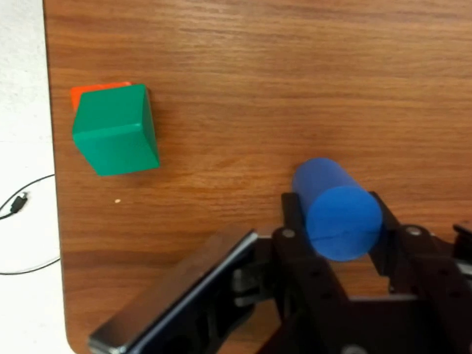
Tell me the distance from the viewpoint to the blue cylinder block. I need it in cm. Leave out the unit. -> 14.2
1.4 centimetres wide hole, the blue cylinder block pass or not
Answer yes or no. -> no
